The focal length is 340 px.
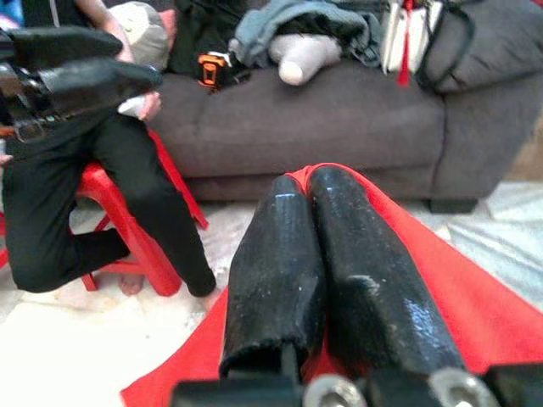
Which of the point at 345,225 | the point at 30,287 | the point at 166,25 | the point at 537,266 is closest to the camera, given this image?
the point at 345,225

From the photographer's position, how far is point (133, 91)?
231 millimetres

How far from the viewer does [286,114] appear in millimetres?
922

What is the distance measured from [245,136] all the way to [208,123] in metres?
0.121

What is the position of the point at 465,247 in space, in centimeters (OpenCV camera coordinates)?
(54.8, 13.0, 96.1)

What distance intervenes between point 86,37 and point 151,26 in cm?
105.8

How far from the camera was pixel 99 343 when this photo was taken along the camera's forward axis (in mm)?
915

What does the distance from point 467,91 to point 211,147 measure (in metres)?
0.676

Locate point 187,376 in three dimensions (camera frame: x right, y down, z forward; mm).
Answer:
(-22, 46, 89)

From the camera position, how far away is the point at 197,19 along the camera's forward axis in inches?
46.75

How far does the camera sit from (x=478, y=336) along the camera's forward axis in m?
0.071

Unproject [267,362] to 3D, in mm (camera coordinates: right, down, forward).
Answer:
(-1, 30, 63)

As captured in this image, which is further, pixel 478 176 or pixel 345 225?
pixel 478 176

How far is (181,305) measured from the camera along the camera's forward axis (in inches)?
38.06

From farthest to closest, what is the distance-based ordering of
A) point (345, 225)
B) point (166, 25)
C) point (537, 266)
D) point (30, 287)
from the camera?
point (166, 25) > point (537, 266) > point (30, 287) > point (345, 225)

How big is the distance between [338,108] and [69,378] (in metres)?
0.967

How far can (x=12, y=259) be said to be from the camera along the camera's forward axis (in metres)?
0.688

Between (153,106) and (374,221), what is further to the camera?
(153,106)

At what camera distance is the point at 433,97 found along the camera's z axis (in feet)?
2.764

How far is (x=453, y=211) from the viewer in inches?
41.27

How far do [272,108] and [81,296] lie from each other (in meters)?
0.812

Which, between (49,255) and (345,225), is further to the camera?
(49,255)

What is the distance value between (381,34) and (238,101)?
1.452ft
